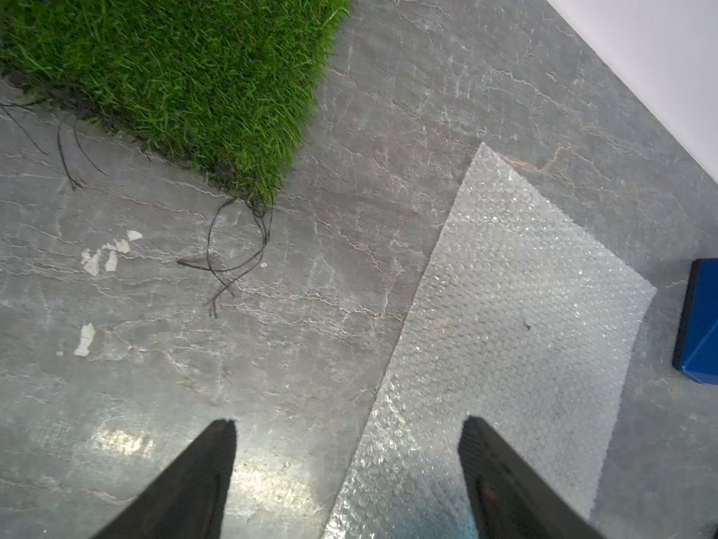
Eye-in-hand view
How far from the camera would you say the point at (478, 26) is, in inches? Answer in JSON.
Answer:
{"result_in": 12.5}
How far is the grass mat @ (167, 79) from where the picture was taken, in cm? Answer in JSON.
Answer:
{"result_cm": 18.0}
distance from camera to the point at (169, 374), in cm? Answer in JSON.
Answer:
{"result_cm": 19.7}
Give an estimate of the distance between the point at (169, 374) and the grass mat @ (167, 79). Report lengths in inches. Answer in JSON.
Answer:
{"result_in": 7.1}
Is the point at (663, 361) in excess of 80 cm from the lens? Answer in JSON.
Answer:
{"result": false}
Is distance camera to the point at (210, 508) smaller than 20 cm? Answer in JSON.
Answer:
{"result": true}
